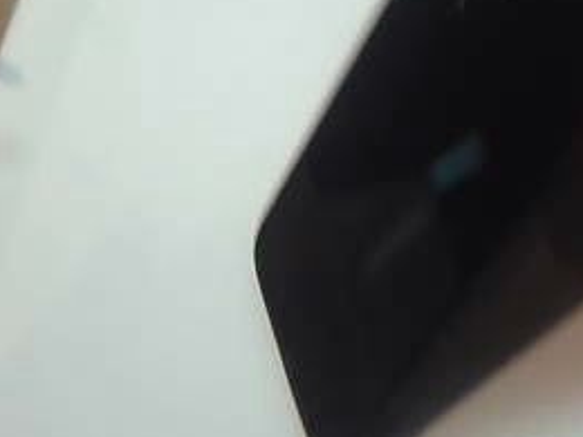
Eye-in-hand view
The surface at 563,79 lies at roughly 0.20 meters from the camera.
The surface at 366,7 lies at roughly 0.33 meters from the camera.
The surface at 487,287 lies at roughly 0.21 meters from the camera.
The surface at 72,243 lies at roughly 0.38 meters from the camera.
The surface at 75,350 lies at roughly 0.35 meters from the camera.
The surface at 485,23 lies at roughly 0.22 meters from the camera.
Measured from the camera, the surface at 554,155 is 0.20 meters away.
